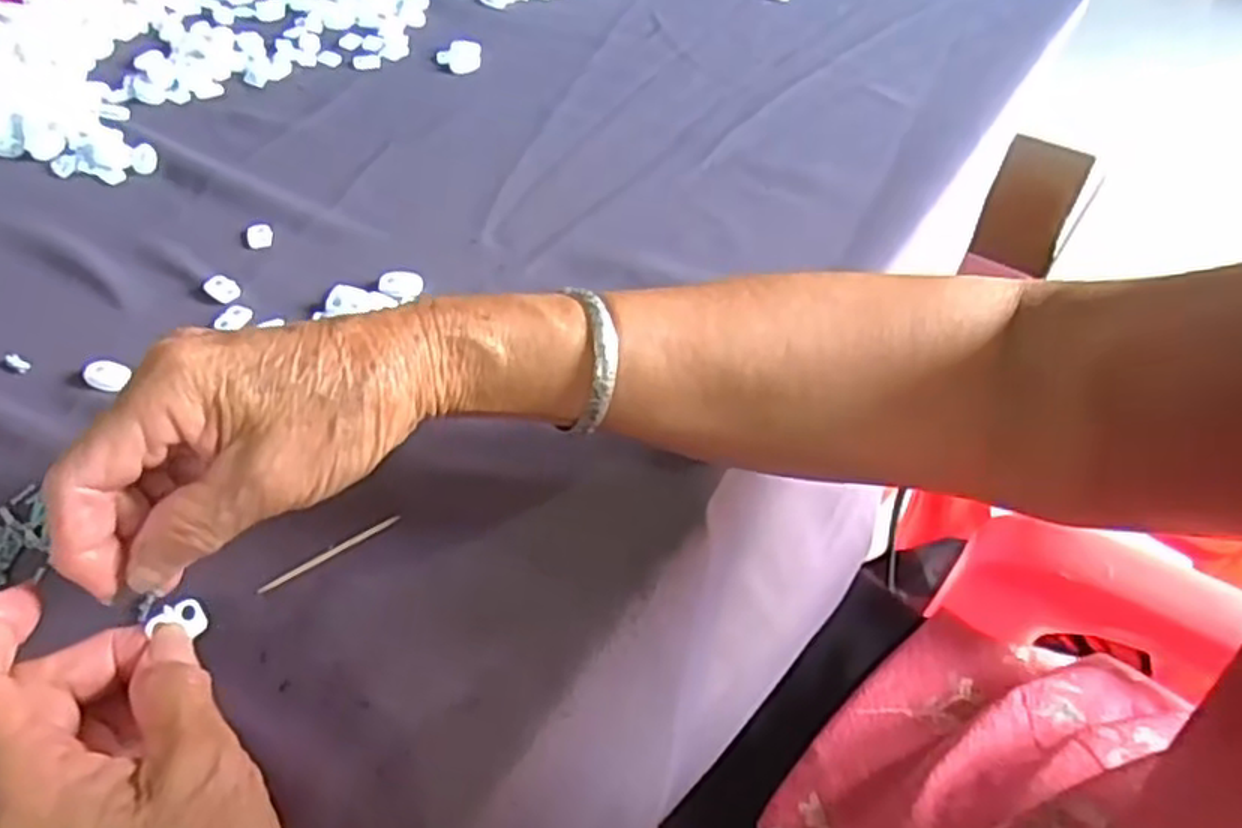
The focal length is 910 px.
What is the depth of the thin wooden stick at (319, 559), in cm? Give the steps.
Endpoints: (258, 593), (399, 516)
Actual span ≈ 6.5 cm
Span in pixels = √((399 - 258)² + (593 - 516)²) = 161 px
Depth = focal length × actual span / span in pixels = 910 × 6.5 / 161 = 36.7 cm
